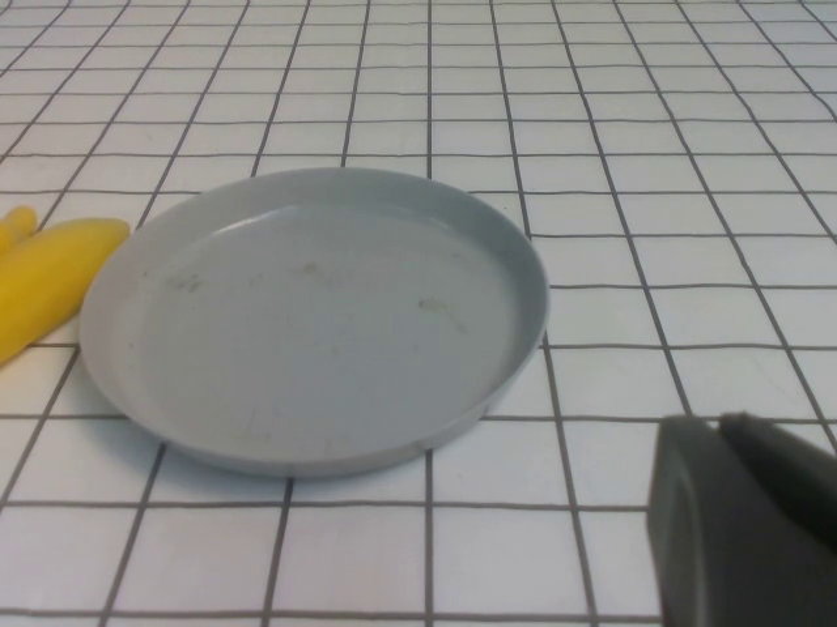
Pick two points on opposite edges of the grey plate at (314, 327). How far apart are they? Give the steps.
Real span: about 19.3 cm
Edge pixels: (79, 336), (547, 309)
Span in the image = sqrt((547 - 79)^2 + (336 - 309)^2) = 469 px
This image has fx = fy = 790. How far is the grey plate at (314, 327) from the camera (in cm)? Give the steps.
Depth = focal length * real span / span in the image = 790 * 19.3 / 469 = 32.5 cm
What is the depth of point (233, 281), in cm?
37.5
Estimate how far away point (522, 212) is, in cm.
43.3
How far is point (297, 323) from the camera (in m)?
0.352
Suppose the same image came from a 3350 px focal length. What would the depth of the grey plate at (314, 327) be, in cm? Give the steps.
Depth = focal length * real span / span in the image = 3350 * 19.3 / 469 = 137.9 cm
